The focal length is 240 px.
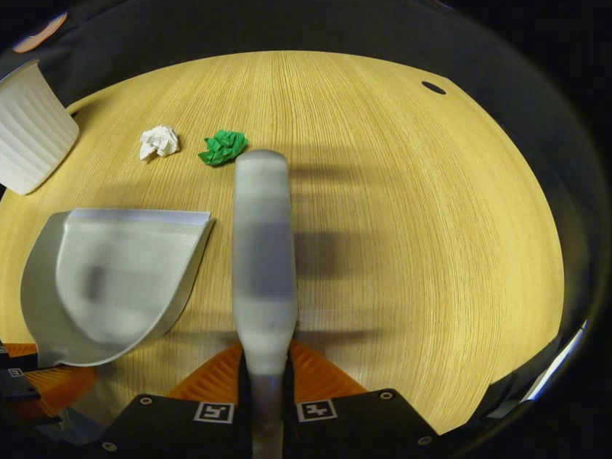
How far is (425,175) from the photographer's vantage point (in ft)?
0.716

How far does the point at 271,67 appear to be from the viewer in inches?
11.98

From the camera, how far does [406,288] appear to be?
16.7 cm

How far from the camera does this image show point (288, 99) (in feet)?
0.844

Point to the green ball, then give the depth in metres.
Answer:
(223, 147), 0.189 metres

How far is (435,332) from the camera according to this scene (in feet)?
0.504

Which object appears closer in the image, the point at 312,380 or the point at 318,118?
the point at 312,380

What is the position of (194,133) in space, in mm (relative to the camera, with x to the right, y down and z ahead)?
(-121, -127, 223)

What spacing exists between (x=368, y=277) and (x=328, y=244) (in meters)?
0.042

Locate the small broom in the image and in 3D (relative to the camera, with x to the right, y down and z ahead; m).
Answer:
(263, 256), at (-0.020, 0.014, 0.108)

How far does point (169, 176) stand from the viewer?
0.196 meters

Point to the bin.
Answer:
(13, 136)

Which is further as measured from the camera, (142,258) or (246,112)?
(246,112)

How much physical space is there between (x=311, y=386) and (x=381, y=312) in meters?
0.090

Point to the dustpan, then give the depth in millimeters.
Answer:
(118, 277), 148 millimeters

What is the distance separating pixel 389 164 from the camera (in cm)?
21.8

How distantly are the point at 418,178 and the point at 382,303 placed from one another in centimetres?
14.5

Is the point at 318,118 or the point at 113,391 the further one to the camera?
the point at 318,118

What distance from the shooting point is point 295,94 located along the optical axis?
0.865 ft

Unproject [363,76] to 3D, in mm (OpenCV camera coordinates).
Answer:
(116, -292, 308)

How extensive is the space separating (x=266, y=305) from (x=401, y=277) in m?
0.118
